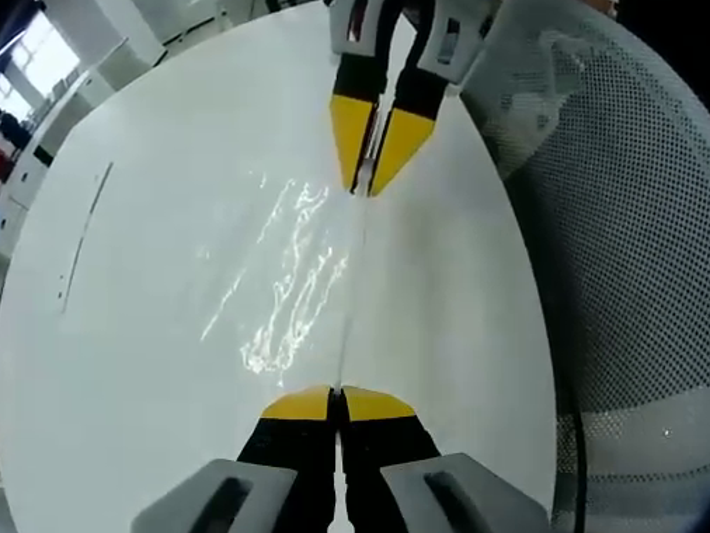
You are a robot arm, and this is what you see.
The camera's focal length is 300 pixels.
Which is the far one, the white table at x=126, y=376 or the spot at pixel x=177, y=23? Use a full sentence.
Out of the white table at x=126, y=376 and the spot at pixel x=177, y=23, the one further from the camera is the spot at pixel x=177, y=23.
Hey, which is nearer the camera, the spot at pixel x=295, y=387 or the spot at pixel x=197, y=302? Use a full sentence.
Of the two, the spot at pixel x=295, y=387 and the spot at pixel x=197, y=302, the one nearest the camera is the spot at pixel x=295, y=387.
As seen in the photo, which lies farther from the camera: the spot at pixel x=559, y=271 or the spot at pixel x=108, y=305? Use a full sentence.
Seen from the camera, of the spot at pixel x=559, y=271 and the spot at pixel x=108, y=305 the further one is the spot at pixel x=108, y=305.
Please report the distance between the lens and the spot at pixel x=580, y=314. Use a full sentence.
From the lens, the spot at pixel x=580, y=314 is about 20.6 centimetres away.
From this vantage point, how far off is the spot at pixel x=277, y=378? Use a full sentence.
The camera sees the spot at pixel x=277, y=378 at a depth of 21.1 centimetres.
